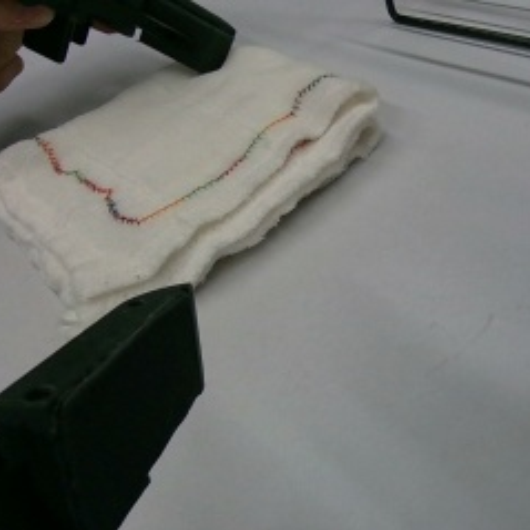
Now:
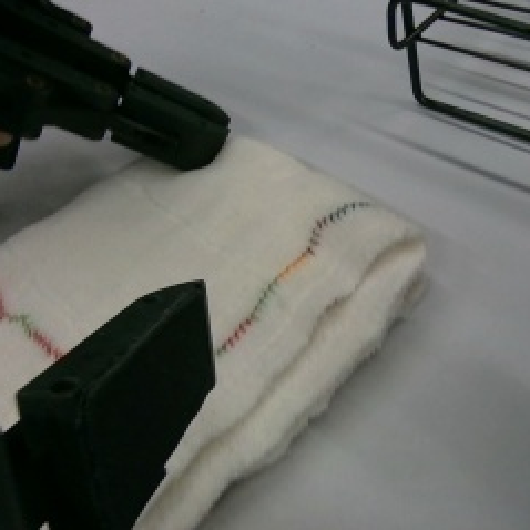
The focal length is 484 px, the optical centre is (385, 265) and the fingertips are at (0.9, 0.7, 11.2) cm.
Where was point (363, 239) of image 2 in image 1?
[331, 97]
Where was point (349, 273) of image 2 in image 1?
[319, 123]
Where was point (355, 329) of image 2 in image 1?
[320, 155]
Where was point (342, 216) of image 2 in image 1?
[316, 84]
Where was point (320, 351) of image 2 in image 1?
[292, 170]
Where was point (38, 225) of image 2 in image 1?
[86, 114]
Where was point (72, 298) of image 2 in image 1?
[111, 156]
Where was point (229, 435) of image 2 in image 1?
[219, 224]
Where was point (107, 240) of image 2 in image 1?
[138, 118]
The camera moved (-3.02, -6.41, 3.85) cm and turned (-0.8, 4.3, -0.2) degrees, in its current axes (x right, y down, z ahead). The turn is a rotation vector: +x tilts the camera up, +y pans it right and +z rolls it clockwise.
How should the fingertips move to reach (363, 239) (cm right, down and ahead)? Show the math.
Same point in image 1: (331, 97)
Lens distortion: small
Corrected for the turn = (331, 97) rotated by (0.8, -4.3, 0.2) degrees = (294, 87)
Shift in y = 87 - 239 = -152 px
Pixels from centre = 87 - 265 = -178 px
Depth = (focal length · move down - pixels from centre · move ahead) / shift = (484 · (-6.41) - (-178) · 3.85) / (-152) = (-3102.44 - (-685.3)) / (-152) = -2417.14 / (-152) = 15.9 cm
Right of the camera = (x - centre x) · depth / focal length = (363 - 385) · 15.9 / 484 = -0.7 cm
Down from the camera = (y - centre y) · depth / focal length = (239 - 265) · 15.9 / 484 = -0.9 cm
Offset = (right, down, depth) - fingertips = (-0.7, -0.9, 15.9) - (0.9, 0.7, 11.2) = (-1.6, -1.6, 4.7) cm
Between the fingers? no
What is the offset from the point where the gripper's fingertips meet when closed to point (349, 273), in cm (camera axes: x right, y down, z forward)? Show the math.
Same point in image 1: (319, 123)
Lens distortion: small
Corrected for the turn = (319, 123) rotated by (0.8, -4.3, 0.2) degrees = (282, 113)
Shift in y = 113 - 273 = -160 px
Pixels from centre = 113 - 265 = -152 px
Depth = (focal length · move down - pixels from centre · move ahead) / shift = (484 · (-6.41) - (-152) · 3.85) / (-160) = (-3102.44 - (-585.2)) / (-160) = -2517.24 / (-160) = 15.7 cm
Right of the camera = (x - centre x) · depth / focal length = (349 - 385) · 15.7 / 484 = -1.2 cm
Down from the camera = (y - centre y) · depth / focal length = (273 - 265) · 15.7 / 484 = 0.3 cm
Offset = (right, down, depth) - fingertips = (-1.2, 0.3, 15.7) - (0.9, 0.7, 11.2) = (-2.1, -0.4, 4.5) cm
Between the fingers? no
